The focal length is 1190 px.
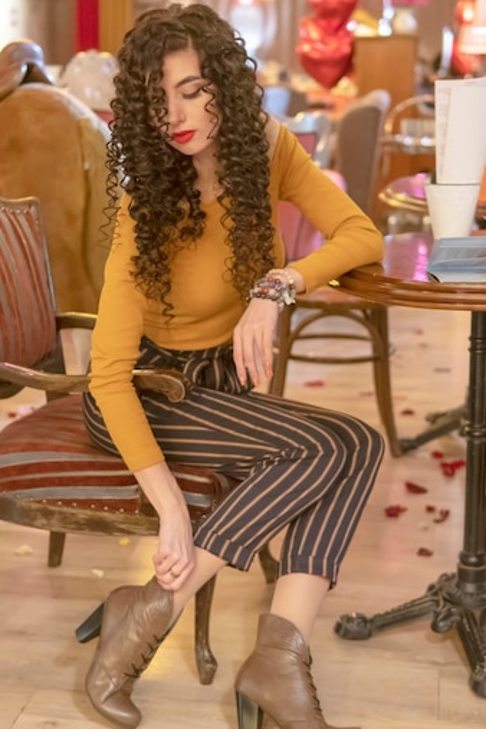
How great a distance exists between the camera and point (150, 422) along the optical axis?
6.93ft

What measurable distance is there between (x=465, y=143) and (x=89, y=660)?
1226 millimetres

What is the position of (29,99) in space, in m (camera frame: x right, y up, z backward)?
(-0.72, 0.89, -3.98)

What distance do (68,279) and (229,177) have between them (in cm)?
219

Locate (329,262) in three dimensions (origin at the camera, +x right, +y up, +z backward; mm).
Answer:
(150, 176, -2047)

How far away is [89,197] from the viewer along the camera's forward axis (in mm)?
4037

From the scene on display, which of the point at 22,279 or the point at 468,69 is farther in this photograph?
the point at 468,69

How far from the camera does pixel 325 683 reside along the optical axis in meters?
2.25

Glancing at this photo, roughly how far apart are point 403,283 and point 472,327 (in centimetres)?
38

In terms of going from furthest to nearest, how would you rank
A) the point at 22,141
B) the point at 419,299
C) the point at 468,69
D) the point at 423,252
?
1. the point at 468,69
2. the point at 22,141
3. the point at 423,252
4. the point at 419,299

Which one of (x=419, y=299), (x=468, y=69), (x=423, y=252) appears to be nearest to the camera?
(x=419, y=299)

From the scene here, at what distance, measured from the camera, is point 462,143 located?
222 cm

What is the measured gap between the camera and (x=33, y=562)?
9.21ft

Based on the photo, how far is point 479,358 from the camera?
2286mm

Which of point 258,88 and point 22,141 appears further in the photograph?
point 22,141

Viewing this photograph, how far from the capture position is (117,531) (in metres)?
2.16

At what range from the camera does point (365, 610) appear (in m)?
2.56

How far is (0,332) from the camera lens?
2340 mm

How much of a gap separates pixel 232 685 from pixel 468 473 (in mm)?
612

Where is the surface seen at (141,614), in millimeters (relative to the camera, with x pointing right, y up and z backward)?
(-168, -414, -1975)

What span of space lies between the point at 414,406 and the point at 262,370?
87.8 inches

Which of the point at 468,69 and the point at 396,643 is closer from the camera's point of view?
the point at 396,643

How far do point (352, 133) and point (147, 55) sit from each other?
15.5 feet
